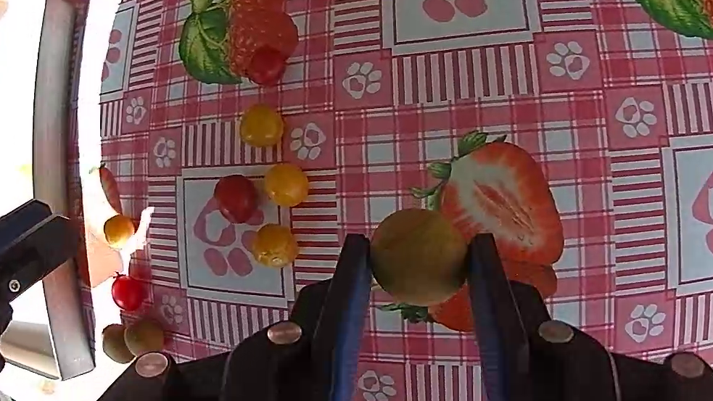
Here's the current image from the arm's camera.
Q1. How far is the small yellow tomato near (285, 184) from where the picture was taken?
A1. 202 millimeters

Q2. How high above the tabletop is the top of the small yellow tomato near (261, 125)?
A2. 16 millimeters

